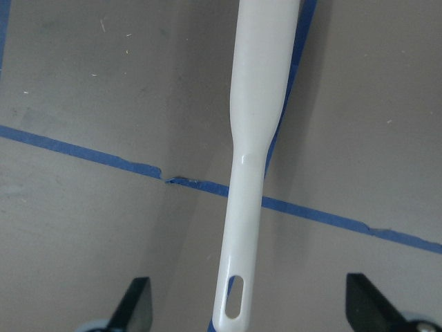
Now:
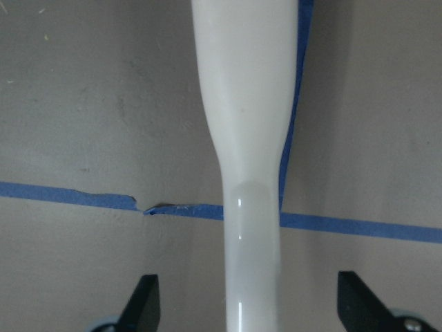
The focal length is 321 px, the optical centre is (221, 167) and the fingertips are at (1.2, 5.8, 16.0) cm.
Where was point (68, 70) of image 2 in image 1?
[136, 75]
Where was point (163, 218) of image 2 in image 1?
[178, 187]
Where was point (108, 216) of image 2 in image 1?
[139, 180]
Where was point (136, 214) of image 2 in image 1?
[159, 181]
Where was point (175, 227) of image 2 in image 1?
[185, 195]
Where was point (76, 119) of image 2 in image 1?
[133, 108]
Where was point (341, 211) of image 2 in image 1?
[300, 200]
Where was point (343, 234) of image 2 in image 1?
[299, 217]
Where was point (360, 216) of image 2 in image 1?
[312, 205]
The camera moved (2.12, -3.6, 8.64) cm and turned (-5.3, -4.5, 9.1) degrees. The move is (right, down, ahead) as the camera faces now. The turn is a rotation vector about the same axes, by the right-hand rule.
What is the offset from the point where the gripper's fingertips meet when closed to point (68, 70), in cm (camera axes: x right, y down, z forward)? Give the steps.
Match in image 1: (136, 75)
Lens distortion: small
With the camera's turn undone = (136, 75) rotated by (5.3, 4.5, -9.1) degrees = (144, 57)
Shift in x = 144 - 68 = 76 px
Pixels from centre = 144 - 221 = -77 px
Depth = (focal length * move right - pixels from centre * move ahead) / shift = (321 * 2.12 - (-77) * 8.64) / 76 = (680.52 - (-665.28)) / 76 = 1345.8 / 76 = 17.7 cm
Right of the camera = (x - centre x) * depth / focal length = (68 - 221) * 17.7 / 321 = -8.4 cm
Down from the camera = (y - centre y) * depth / focal length = (70 - 167) * 17.7 / 321 = -5.3 cm
Offset = (right, down, depth) - fingertips = (-8.4, -5.3, 17.7) - (1.2, 5.8, 16.0) = (-9.6, -11.1, 1.7) cm
If I closed now, would that point be between the fingertips? no
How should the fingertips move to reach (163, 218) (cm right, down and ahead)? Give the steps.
Match in image 1: (178, 187)
Lens distortion: small
With the camera's turn undone = (178, 187) rotated by (5.3, 4.5, -9.1) degrees = (205, 162)
Shift in y = 162 - 218 = -56 px
Pixels from centre = 162 - 167 = -5 px
Depth = (focal length * move down - pixels from centre * move ahead) / shift = (321 * (-3.6) - (-5) * 8.64) / (-56) = (-1155.6 - (-43.2)) / (-56) = -1112.4 / (-56) = 19.9 cm
Right of the camera = (x - centre x) * depth / focal length = (163 - 221) * 19.9 / 321 = -3.6 cm
Down from the camera = (y - centre y) * depth / focal length = (218 - 167) * 19.9 / 321 = 3.2 cm
Offset = (right, down, depth) - fingertips = (-3.6, 3.2, 19.9) - (1.2, 5.8, 16.0) = (-4.8, -2.6, 3.9) cm
If I closed now, would that point be between the fingertips? no
